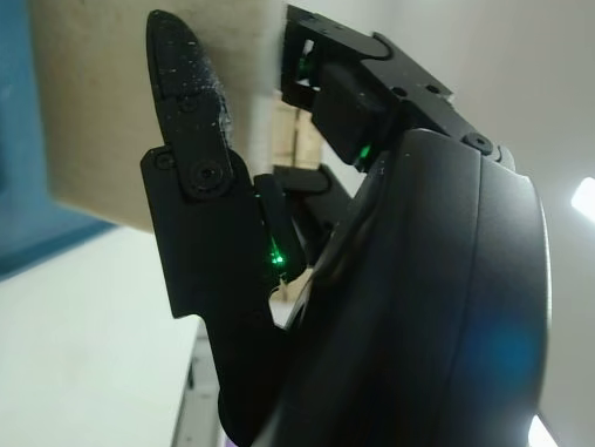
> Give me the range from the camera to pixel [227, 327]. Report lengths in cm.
Roughly 7.1 cm
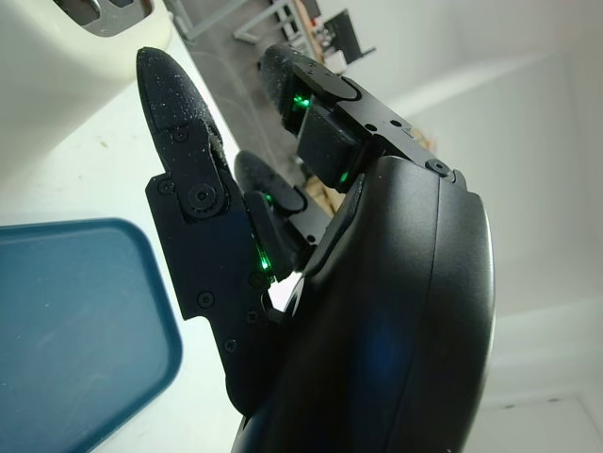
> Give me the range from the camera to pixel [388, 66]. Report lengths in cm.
Roughly 279.5 cm
